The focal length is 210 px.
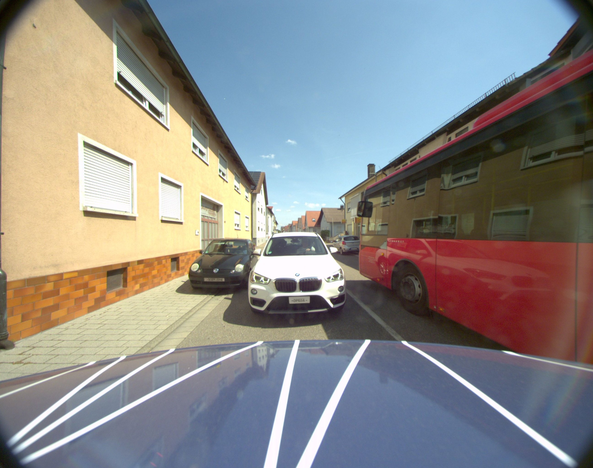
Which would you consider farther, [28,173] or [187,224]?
[187,224]

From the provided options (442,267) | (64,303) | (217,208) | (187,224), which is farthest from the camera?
(217,208)

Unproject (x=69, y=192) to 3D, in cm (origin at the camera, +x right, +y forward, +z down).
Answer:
(-404, 368, -77)

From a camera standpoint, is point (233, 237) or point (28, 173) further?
point (233, 237)

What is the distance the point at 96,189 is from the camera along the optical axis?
4.28m

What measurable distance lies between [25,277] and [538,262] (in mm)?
6327

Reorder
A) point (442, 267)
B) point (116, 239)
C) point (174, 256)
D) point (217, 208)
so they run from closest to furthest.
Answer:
point (442, 267) < point (116, 239) < point (174, 256) < point (217, 208)

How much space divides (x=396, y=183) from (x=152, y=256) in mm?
6688

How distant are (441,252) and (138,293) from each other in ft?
21.8

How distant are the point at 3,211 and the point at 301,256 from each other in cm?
504

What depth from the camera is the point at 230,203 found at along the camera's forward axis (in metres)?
14.1

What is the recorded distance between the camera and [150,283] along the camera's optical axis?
227 inches

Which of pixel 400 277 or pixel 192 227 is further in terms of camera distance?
pixel 192 227

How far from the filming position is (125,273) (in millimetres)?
4848

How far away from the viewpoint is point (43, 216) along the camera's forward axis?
3.29 m

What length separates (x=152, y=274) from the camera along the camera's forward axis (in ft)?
19.2

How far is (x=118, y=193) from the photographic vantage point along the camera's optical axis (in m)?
4.84

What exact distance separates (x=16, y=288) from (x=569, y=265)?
640 centimetres

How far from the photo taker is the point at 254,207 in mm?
26610

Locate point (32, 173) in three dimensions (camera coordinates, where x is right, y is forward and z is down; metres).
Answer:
(-4.02, 3.15, -0.95)

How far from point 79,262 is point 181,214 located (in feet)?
13.0

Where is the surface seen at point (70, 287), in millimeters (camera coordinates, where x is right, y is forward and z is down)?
(-3932, 3611, 888)

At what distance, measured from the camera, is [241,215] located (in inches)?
693
